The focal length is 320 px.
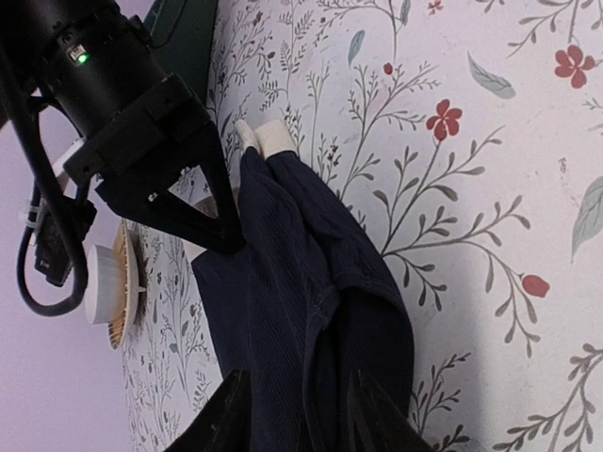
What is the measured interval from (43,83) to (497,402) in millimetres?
253

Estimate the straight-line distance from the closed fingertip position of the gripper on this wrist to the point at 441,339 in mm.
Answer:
59

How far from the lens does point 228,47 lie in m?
0.32

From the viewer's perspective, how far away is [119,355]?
0.48m

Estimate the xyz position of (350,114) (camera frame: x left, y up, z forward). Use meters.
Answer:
(-0.028, 0.059, 0.169)

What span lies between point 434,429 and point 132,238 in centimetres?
48.6

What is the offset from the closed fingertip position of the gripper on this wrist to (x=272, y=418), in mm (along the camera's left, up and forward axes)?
(15, -55, 58)

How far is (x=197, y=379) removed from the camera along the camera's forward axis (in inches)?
10.12

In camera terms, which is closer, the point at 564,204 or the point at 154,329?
the point at 564,204

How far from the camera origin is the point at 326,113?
18.4cm

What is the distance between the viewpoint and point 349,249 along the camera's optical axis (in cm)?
14.2

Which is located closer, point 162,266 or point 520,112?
point 520,112

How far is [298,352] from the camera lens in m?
0.15

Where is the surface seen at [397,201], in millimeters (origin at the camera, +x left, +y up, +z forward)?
(-44, 9, 140)

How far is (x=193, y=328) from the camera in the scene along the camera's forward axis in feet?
0.89

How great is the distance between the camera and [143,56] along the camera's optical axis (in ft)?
0.43

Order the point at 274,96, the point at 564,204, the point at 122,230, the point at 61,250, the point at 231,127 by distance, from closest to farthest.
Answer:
the point at 564,204, the point at 61,250, the point at 274,96, the point at 231,127, the point at 122,230

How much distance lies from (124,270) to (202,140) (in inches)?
13.43

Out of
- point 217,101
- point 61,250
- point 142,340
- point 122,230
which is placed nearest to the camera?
point 61,250

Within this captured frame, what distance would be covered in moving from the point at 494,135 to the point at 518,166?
0.02 m

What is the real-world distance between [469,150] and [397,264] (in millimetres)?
58

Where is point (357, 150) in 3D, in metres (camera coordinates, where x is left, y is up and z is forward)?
(-0.030, 0.037, 0.162)

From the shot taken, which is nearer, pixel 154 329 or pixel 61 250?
pixel 61 250

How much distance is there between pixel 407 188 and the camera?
137 mm

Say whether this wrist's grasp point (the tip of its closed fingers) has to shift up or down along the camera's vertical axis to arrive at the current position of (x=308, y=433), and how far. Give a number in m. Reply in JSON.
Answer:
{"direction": "down", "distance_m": 0.058}

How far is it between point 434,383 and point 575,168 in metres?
0.10

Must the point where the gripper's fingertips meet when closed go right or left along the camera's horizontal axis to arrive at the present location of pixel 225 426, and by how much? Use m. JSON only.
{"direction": "left", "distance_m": 0.017}
